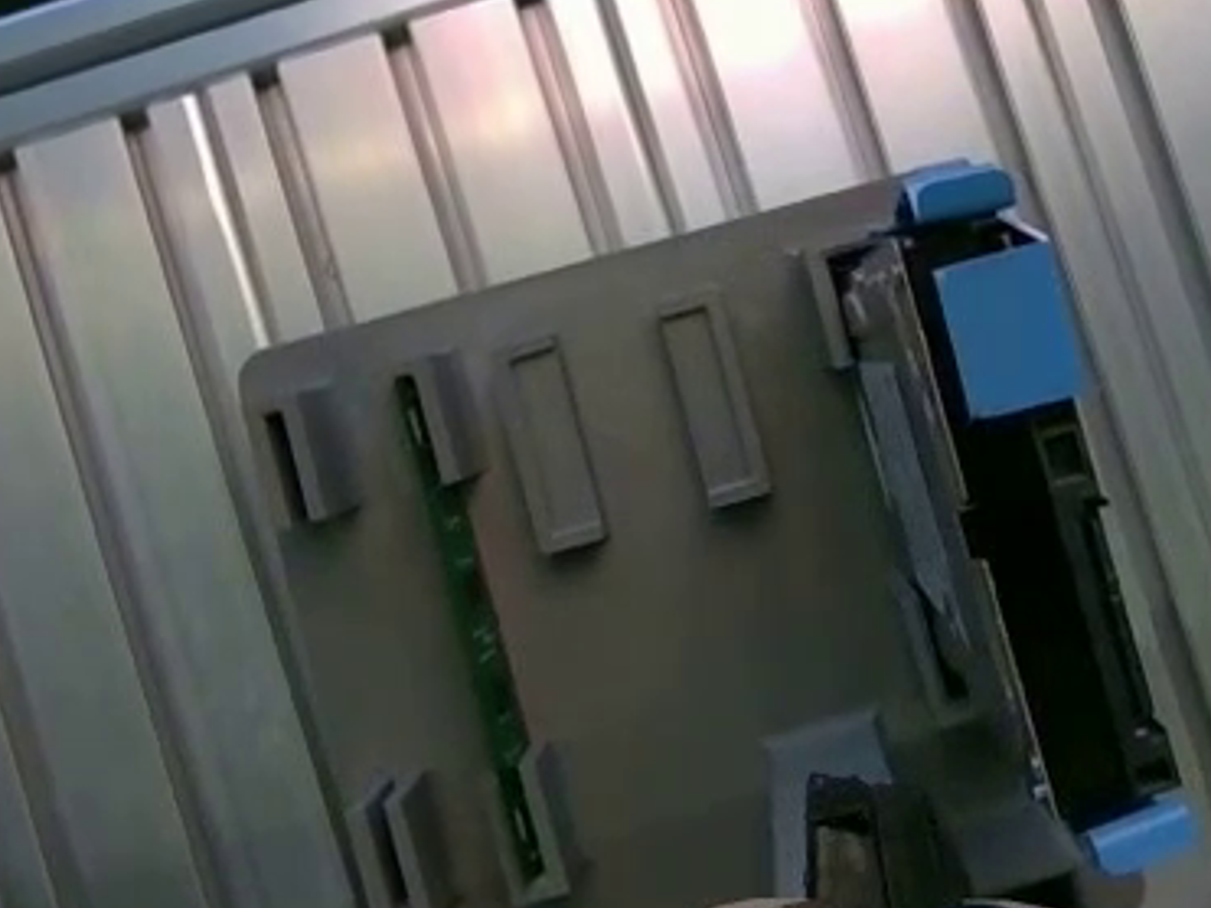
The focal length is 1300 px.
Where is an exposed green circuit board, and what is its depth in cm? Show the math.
Pixel: (507, 743)
Opposite edges: (413, 380), (541, 873)
Size in the image = √((541 - 413)² + (873 - 380)²) = 509 px
Real size ≈ 13.3 cm
Distance = focal length · real size / size in the image = 1300 · 13.3 / 509 = 34.0 cm
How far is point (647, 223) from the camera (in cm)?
36.8
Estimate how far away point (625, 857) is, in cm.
35.3
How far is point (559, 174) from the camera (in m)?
0.370
